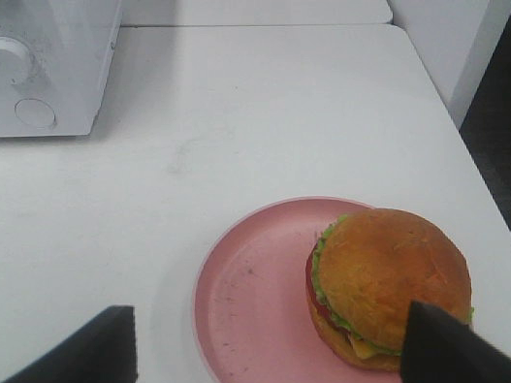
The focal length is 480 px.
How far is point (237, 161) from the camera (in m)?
0.513
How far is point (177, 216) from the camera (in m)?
0.461
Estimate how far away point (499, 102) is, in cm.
169.5
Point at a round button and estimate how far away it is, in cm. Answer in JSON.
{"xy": [33, 111], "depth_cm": 47.7}
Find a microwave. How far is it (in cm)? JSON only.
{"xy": [35, 57], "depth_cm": 43.4}
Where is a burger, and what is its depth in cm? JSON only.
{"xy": [380, 259], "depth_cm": 30.2}
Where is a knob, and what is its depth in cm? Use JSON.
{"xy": [8, 58], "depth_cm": 41.5}
